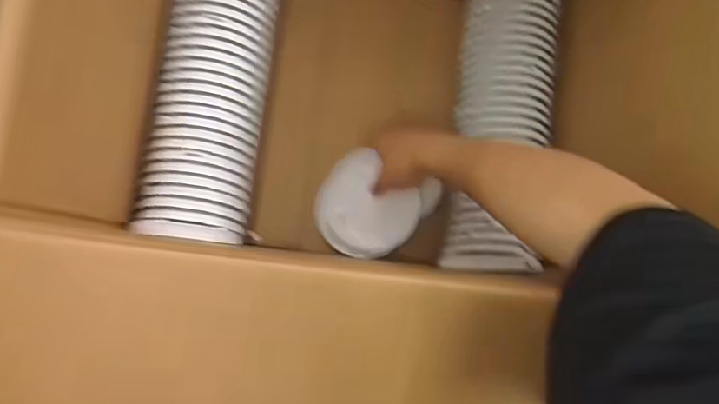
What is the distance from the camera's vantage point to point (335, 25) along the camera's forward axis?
69.5 centimetres

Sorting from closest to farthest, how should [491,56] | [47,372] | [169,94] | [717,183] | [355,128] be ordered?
[47,372]
[717,183]
[169,94]
[491,56]
[355,128]

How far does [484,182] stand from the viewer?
431mm

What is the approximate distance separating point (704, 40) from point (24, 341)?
0.531 metres

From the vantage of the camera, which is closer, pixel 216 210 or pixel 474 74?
pixel 216 210

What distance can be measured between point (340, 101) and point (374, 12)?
121 mm

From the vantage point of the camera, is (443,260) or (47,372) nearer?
(47,372)

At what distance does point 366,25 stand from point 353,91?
8.6 centimetres

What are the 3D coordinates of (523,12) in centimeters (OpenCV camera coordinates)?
(18.7, -21.7, 61.2)

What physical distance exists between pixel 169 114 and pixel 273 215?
18.1 cm

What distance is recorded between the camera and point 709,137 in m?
0.400

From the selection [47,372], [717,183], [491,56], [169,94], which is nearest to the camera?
[47,372]

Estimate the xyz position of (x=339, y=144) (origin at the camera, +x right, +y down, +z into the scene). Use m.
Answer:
(-0.024, -0.072, 0.679)

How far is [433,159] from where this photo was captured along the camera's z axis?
498 mm

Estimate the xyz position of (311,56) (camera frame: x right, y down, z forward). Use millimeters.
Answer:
(-62, -187, 695)

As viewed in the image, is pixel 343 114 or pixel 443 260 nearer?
pixel 443 260

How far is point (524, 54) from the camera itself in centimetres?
59.6

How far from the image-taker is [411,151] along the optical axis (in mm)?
531

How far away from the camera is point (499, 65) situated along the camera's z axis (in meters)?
0.609

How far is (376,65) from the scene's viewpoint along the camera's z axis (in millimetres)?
684

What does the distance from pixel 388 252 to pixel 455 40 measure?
10.69 inches

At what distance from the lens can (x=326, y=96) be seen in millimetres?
689

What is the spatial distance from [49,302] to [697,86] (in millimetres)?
495
